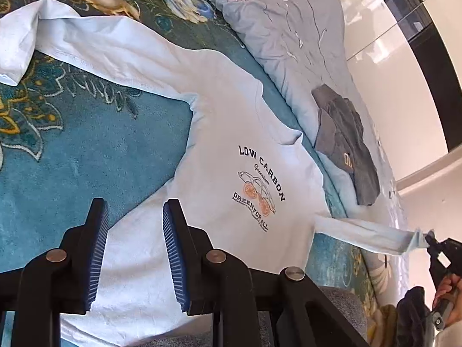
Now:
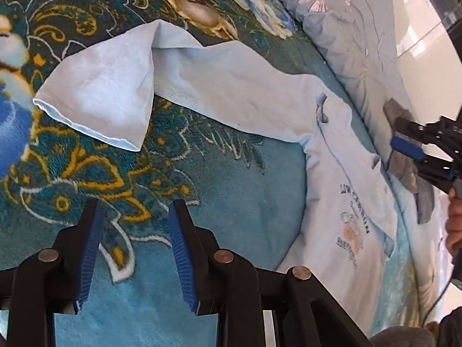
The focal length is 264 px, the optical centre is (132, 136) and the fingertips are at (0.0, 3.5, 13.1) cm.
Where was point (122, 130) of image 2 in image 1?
[7, 70]
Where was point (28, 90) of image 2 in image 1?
out of view
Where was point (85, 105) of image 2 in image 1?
out of view
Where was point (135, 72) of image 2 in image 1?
[20, 32]
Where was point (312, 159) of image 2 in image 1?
[197, 114]
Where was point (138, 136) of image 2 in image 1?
[17, 75]
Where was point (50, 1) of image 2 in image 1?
out of view
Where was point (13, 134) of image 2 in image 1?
out of view
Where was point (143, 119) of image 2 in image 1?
[23, 64]
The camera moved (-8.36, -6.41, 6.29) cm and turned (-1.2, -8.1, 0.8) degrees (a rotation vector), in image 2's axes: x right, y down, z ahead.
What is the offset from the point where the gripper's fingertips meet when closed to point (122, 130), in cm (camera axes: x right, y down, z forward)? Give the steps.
Same point in image 1: (7, 70)
Lens distortion: too large to triangulate
Estimated depth ≈ 18.4 cm
Right of the camera = (x - centre x) * depth / focal length = (122 - 132) * 18.4 / 264 = -0.7 cm
Down from the camera = (y - centre y) * depth / focal length = (130 - 136) * 18.4 / 264 = -0.4 cm
Offset = (right, down, depth) - fingertips = (-0.7, -0.4, 18.4) - (0.0, 3.5, 13.1) = (-0.7, -3.9, 5.3) cm
Between the fingers? no
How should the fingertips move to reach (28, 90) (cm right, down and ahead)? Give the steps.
Same point in image 1: out of view, so can't triangulate
Estimated depth ≈ 18.1 cm
Right of the camera ≈ -7.6 cm
Down from the camera ≈ -3.3 cm
Offset = (right, down, depth) - fingertips = (-7.6, -3.3, 18.1) - (0.0, 3.5, 13.1) = (-7.6, -6.8, 5.0) cm
Between the fingers? no
